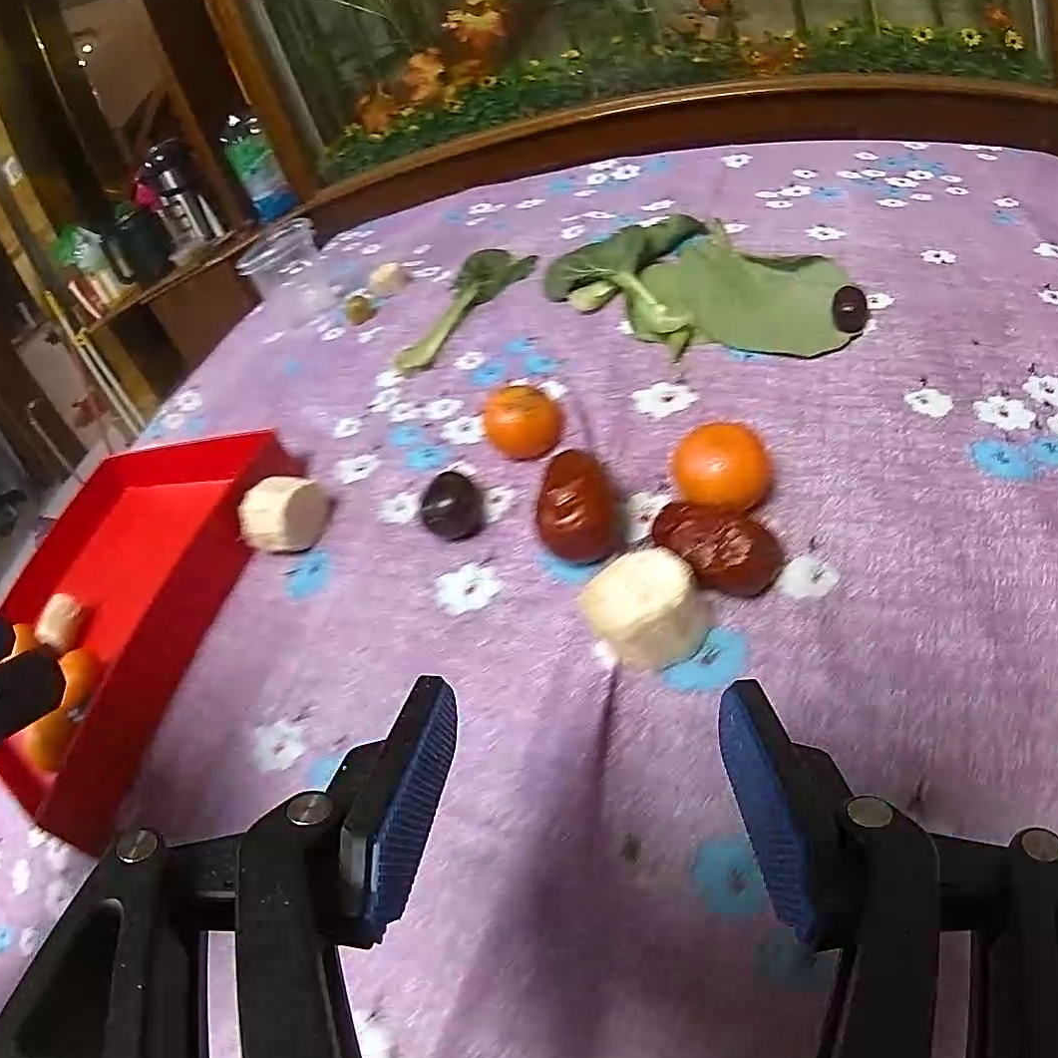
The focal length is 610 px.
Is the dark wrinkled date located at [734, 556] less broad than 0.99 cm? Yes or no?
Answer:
No.
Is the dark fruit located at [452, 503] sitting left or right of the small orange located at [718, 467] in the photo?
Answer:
Left.
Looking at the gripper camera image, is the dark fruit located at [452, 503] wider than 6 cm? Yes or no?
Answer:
No.
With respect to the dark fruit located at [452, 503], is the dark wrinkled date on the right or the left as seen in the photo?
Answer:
Right.
